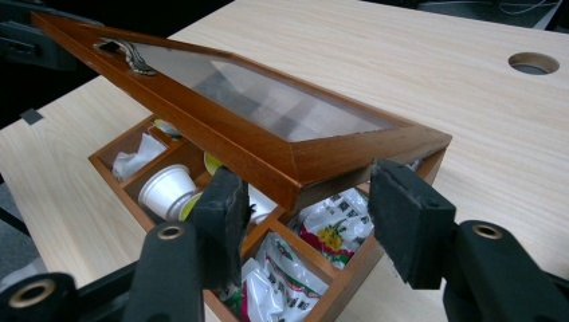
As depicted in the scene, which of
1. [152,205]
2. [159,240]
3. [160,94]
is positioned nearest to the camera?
[159,240]

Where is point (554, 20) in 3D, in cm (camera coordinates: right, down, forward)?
(80.3, -41.5, 86.3)

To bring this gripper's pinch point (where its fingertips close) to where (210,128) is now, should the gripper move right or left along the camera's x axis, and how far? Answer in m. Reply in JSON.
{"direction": "left", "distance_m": 0.031}

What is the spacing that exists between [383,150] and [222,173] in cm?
7.4

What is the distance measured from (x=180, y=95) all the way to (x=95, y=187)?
10.92 inches

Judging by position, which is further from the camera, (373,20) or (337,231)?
(373,20)

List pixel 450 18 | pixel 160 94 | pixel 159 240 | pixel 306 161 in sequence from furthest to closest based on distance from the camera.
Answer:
pixel 450 18
pixel 160 94
pixel 306 161
pixel 159 240

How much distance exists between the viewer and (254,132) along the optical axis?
0.303 feet

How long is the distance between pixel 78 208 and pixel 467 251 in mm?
358

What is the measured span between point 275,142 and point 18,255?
148.2 centimetres

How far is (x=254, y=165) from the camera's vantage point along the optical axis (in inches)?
3.03

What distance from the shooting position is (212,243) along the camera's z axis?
6.9 cm

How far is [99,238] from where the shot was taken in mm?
279

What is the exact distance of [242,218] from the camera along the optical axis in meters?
0.08

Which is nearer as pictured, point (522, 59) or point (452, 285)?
point (452, 285)

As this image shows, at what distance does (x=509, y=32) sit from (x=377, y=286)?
40.7 cm

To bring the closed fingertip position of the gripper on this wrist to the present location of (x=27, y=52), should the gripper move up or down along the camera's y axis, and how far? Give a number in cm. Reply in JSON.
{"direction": "up", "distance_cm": 7.9}

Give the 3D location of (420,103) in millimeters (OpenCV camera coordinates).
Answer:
(156, -65, 333)

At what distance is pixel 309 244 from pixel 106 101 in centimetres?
40.9

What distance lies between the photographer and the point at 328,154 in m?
0.09

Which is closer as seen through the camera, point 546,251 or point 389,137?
point 389,137

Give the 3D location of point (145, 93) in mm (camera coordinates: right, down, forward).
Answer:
(-53, -26, 111)

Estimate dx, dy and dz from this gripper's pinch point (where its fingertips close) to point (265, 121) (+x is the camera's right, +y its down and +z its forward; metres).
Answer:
(-0.017, -0.024, 0.020)

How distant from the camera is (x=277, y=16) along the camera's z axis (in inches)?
21.43

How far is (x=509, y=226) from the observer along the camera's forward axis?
0.748ft

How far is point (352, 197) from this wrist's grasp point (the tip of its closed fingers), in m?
0.11

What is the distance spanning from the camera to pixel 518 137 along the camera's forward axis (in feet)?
0.92
